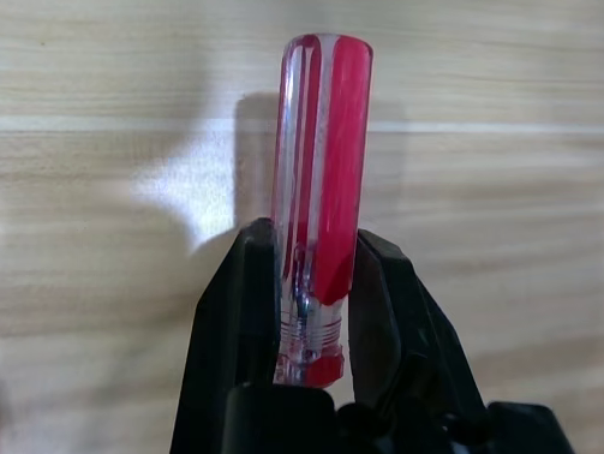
1. From the camera, how far is the red-handled slim screwdriver at pixel x=327, y=131, in inches? Number only.
4.1
2. I'm trying to figure out if the point at x=347, y=129 or the point at x=102, y=338 is closer to the camera. Which?
point at x=347, y=129
3. What is the depth value of the point at x=410, y=177, in inches? Number only.
6.4
